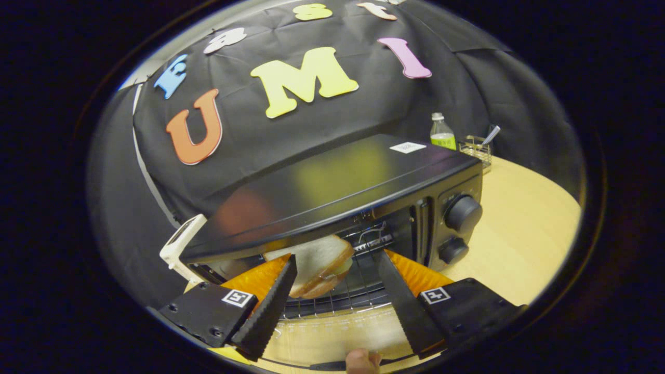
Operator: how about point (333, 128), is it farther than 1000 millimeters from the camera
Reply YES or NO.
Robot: NO
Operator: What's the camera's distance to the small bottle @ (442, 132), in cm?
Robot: 29.6 centimeters
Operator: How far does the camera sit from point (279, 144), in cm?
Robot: 51.3 centimeters
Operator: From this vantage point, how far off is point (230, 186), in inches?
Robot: 21.0 inches
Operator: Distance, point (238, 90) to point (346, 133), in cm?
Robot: 45.8 centimeters
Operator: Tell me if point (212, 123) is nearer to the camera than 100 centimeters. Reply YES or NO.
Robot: YES
